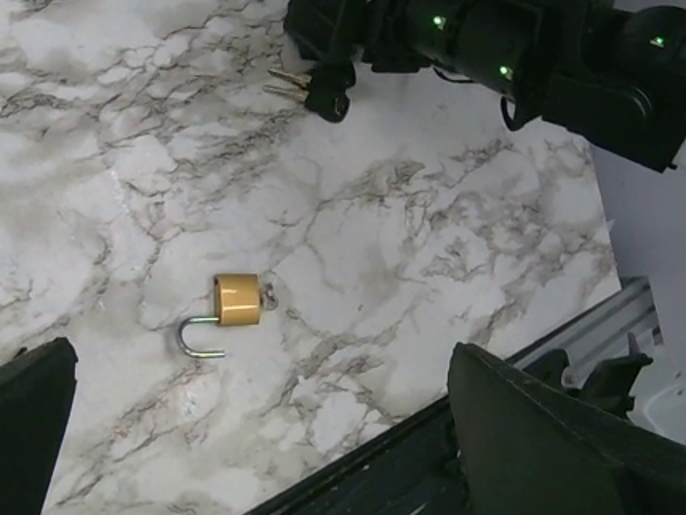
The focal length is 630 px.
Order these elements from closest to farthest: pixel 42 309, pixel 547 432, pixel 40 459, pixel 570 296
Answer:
pixel 547 432, pixel 40 459, pixel 42 309, pixel 570 296

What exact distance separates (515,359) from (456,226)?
0.15 m

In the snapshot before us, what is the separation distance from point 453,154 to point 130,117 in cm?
32.5

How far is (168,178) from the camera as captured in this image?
0.42m

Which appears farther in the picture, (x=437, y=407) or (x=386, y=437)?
(x=437, y=407)

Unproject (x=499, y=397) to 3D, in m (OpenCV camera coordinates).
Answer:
(0.029, 0.026, 0.118)

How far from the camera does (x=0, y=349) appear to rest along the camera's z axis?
13.59 inches

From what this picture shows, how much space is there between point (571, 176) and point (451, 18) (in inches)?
16.05

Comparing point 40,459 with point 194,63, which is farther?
point 194,63

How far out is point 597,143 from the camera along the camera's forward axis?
36.6 centimetres

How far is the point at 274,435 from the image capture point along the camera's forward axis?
1.506 feet

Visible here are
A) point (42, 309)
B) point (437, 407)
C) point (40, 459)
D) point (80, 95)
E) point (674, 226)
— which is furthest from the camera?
point (674, 226)

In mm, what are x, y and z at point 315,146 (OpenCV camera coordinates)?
(-23, -90, 512)

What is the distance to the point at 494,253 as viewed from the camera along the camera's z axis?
0.65m

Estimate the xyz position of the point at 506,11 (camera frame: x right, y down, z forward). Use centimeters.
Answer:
(9.4, -14.2, 37.7)

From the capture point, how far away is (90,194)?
0.39 meters

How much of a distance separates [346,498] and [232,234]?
230mm

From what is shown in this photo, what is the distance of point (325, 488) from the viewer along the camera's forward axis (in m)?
0.49

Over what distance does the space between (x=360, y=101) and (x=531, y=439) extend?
475 mm

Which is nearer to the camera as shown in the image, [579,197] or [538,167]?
[538,167]

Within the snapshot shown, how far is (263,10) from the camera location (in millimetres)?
490

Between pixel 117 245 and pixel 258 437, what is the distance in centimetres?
17.2

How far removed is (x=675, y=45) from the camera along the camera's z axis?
0.33 m
